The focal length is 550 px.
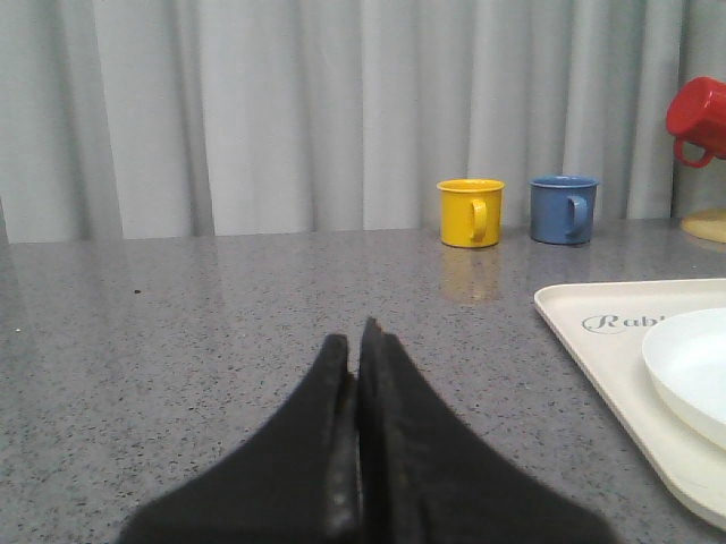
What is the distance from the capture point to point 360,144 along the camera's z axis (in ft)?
2.343

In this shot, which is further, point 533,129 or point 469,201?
point 533,129

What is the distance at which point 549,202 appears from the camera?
61.3 centimetres

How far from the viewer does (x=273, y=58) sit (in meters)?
0.675

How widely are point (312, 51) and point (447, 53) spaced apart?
16.7 centimetres

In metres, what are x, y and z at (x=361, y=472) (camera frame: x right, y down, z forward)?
(0.000, 0.038, 0.095)

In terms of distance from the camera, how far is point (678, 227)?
677 millimetres

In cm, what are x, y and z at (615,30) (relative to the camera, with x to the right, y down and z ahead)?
(30.8, -26.6, 68.7)

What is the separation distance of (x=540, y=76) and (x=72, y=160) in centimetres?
60.5

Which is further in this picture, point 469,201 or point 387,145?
point 387,145

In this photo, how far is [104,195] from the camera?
0.731 metres

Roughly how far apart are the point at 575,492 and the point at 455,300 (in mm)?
233

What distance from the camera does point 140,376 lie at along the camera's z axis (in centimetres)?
36.7

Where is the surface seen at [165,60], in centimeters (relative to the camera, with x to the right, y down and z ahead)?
(-24.1, -22.6, 67.8)

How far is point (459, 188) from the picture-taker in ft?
2.187

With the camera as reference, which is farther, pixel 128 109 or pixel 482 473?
pixel 128 109

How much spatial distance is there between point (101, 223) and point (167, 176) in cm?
11.8

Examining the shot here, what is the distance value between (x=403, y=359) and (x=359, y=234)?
0.610 metres

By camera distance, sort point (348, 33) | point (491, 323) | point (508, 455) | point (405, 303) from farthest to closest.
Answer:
point (348, 33) → point (405, 303) → point (491, 323) → point (508, 455)

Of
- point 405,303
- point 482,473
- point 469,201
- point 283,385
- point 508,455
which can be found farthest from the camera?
point 469,201

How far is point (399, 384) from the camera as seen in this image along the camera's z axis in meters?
0.094

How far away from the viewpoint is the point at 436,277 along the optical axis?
534 millimetres

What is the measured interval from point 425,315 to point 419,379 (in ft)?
1.143
